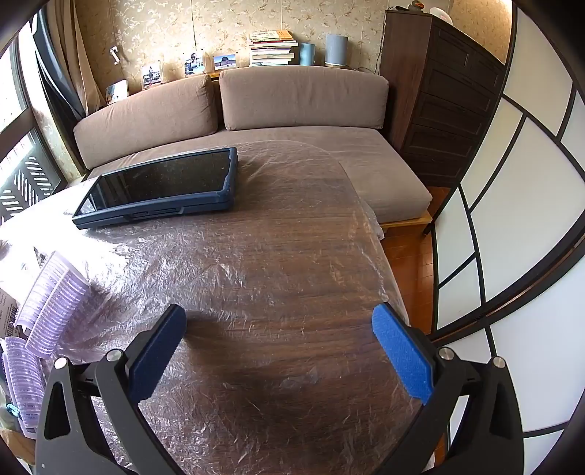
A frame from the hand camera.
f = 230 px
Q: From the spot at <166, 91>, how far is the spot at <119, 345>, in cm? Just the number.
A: 120.7
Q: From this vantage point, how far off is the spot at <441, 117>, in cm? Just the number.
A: 90.8
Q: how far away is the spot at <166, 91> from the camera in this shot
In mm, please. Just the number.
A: 823
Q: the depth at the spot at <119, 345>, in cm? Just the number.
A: 9.6
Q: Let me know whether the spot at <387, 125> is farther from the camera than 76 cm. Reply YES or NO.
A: YES
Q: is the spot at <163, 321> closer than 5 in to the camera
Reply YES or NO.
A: YES
